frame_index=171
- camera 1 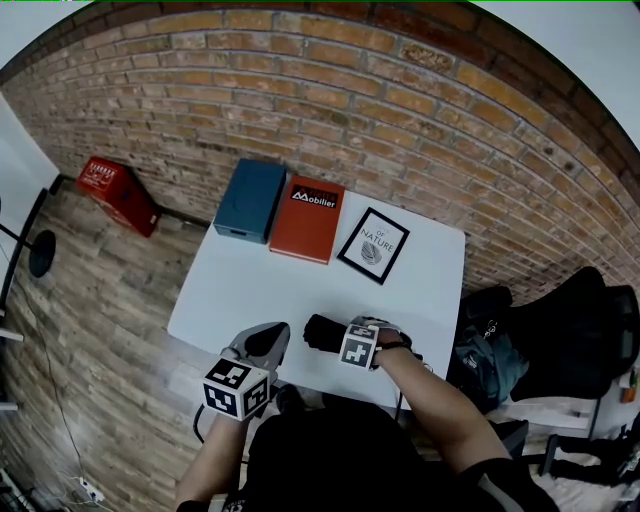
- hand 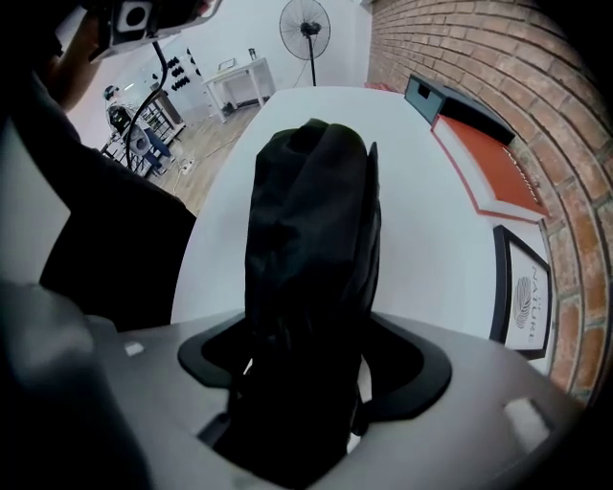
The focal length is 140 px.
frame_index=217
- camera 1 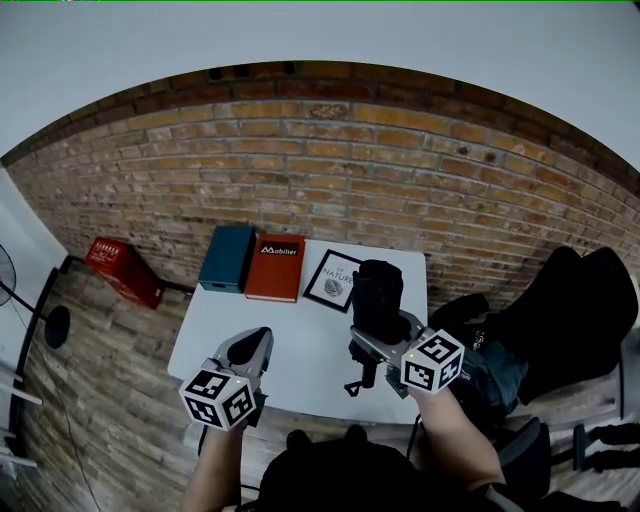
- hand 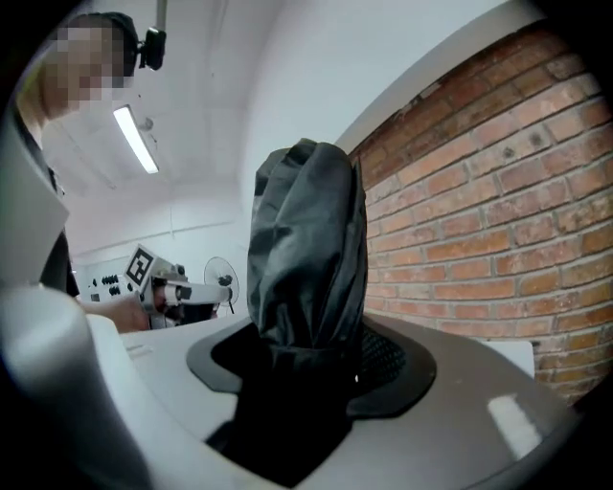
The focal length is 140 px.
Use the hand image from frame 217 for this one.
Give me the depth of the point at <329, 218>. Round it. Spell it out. Eight centimetres
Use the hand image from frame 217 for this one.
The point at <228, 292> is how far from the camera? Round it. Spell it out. Twenty-one centimetres
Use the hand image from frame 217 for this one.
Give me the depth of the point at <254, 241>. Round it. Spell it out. Eight centimetres
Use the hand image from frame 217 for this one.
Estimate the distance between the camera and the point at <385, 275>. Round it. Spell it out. Forty-nine centimetres
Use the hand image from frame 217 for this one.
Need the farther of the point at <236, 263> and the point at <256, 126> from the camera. The point at <236, 263>
